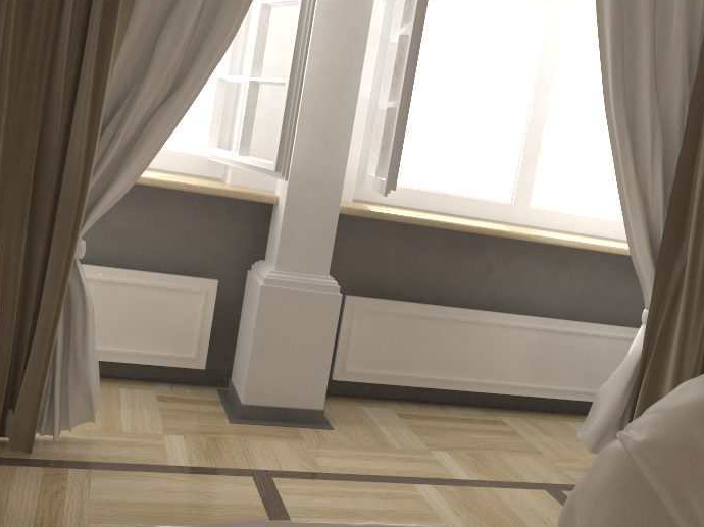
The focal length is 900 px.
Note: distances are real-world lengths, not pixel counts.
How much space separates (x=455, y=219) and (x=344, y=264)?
1.61 ft

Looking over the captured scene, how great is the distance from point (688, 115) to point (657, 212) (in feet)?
1.17

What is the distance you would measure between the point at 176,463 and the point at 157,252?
39.0 inches

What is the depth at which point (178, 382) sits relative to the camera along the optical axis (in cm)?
357

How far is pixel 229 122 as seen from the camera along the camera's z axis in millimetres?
3585

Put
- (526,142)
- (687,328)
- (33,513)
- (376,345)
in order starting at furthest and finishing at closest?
1. (526,142)
2. (376,345)
3. (687,328)
4. (33,513)

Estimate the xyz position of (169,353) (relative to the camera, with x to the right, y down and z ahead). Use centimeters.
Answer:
(-69, 34, 346)

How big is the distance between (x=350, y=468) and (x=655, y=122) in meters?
1.59

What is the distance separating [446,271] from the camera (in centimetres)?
381

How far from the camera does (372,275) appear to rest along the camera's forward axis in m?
3.73

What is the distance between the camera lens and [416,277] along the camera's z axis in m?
3.78

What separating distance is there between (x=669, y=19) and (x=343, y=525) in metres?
2.53

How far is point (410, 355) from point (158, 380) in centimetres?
101

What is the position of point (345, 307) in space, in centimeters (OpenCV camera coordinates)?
(-3, 17, 361)

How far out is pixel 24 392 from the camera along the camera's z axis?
2645 millimetres

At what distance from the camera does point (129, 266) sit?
3473mm

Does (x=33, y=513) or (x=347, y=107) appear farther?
(x=347, y=107)

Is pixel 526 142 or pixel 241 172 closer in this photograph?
pixel 241 172

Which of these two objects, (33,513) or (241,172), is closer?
(33,513)

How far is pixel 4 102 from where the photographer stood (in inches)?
97.8

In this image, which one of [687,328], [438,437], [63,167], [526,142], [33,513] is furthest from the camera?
[526,142]

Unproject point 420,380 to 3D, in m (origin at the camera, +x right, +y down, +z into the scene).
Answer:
(0.29, 0.49, 3.75)

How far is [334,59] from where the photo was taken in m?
3.17
